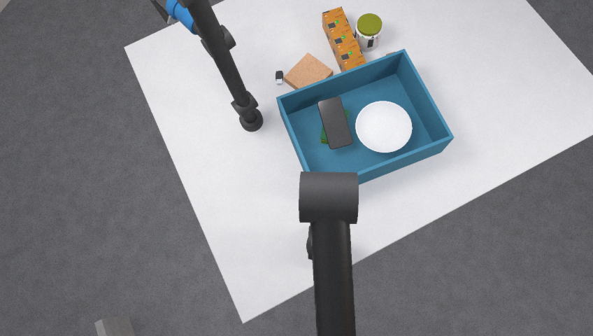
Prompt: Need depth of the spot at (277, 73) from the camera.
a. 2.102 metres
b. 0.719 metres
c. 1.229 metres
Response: c. 1.229 metres

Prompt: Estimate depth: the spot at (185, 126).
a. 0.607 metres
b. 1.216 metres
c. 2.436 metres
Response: b. 1.216 metres

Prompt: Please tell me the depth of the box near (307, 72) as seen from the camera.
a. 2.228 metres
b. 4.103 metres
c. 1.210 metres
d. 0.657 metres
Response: c. 1.210 metres

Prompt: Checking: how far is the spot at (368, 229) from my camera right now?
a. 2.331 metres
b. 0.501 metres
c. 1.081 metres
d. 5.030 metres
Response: c. 1.081 metres

